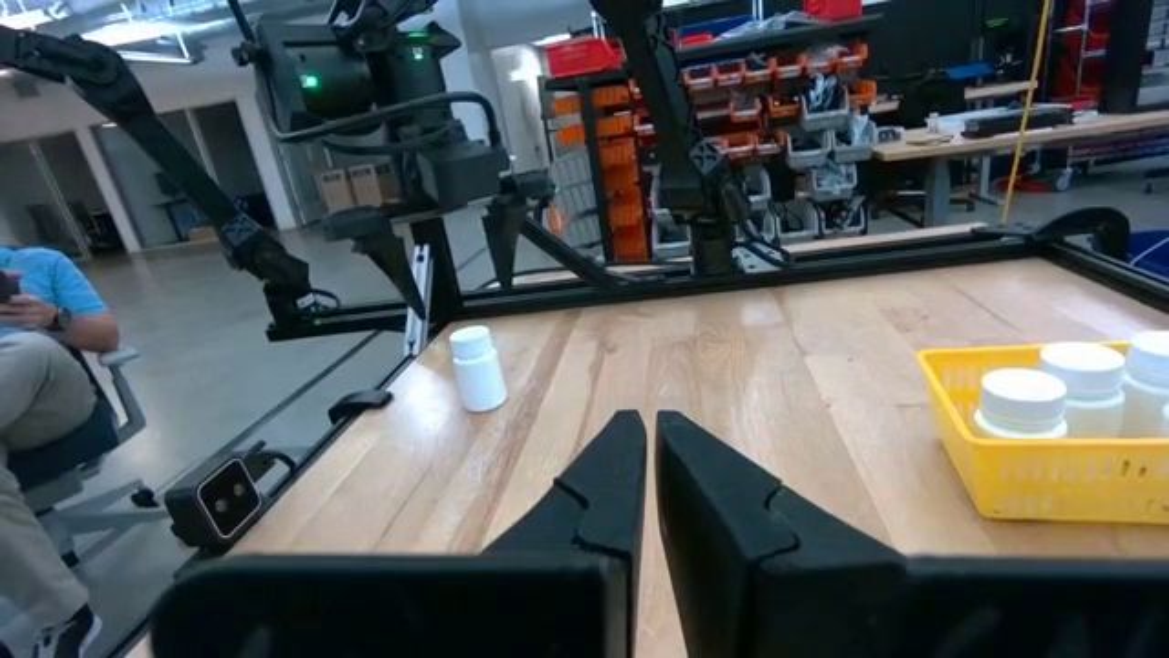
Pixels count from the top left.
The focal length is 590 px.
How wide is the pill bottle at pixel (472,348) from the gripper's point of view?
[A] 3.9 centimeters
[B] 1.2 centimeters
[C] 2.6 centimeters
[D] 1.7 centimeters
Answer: [A]
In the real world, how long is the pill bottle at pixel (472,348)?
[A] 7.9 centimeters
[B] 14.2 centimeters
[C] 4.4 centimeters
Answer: [A]
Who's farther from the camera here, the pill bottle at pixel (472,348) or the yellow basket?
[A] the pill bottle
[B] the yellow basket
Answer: [A]
